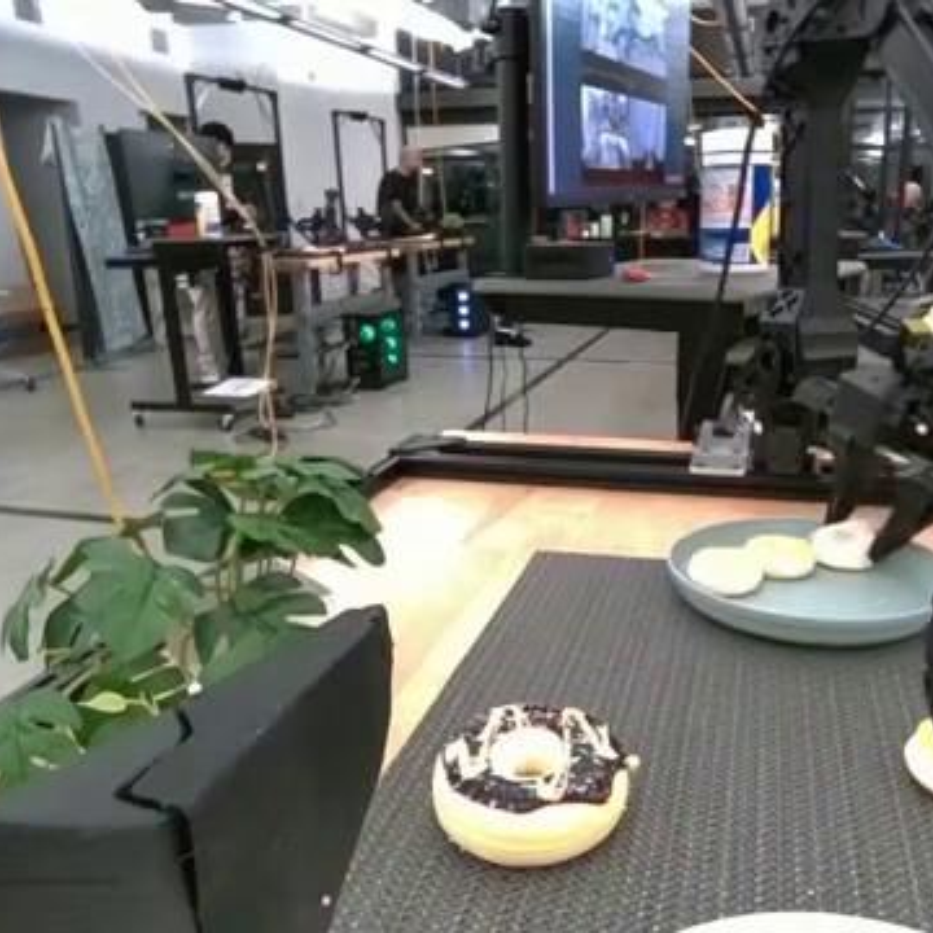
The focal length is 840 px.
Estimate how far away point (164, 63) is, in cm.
480.3
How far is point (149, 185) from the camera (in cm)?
402.2
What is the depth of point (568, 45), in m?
1.134
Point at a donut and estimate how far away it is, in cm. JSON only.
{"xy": [535, 765], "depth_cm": 35.3}
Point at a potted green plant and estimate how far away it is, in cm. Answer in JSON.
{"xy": [143, 620], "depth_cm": 34.7}
